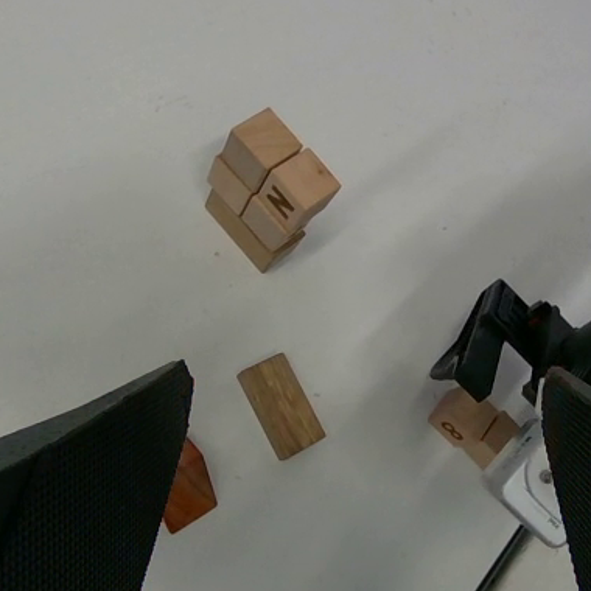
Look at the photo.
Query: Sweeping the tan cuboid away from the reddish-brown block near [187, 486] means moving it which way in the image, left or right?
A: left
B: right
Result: B
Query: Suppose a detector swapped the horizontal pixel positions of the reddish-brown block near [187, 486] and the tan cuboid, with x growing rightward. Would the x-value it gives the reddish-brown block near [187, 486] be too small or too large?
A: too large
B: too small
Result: A
